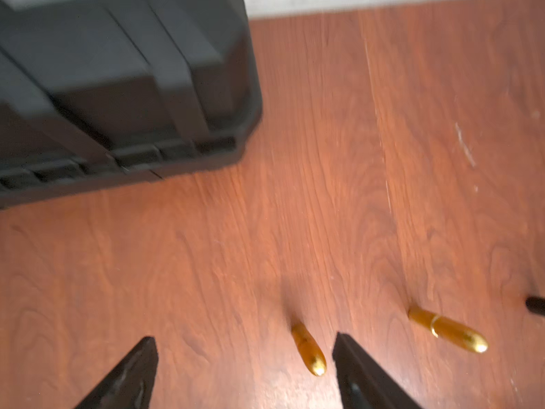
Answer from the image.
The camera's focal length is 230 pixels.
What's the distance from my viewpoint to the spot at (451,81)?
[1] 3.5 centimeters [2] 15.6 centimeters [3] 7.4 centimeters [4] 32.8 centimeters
[4]

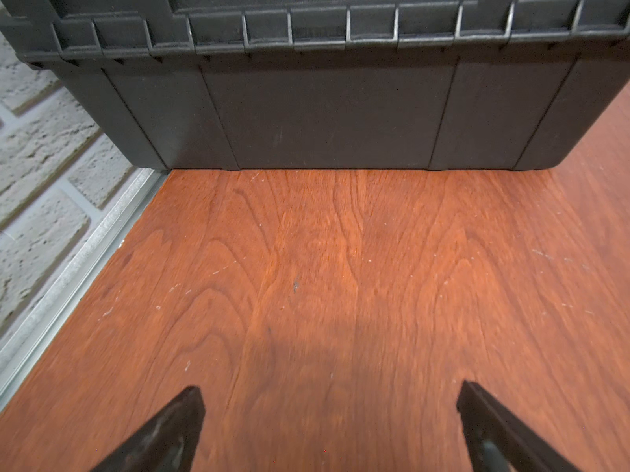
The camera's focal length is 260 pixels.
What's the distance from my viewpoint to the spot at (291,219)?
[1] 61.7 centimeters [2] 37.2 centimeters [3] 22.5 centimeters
[3]

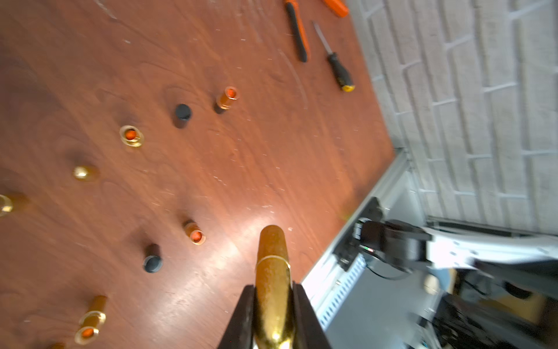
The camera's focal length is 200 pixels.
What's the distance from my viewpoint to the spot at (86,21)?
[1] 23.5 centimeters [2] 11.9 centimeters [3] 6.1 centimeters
[1]

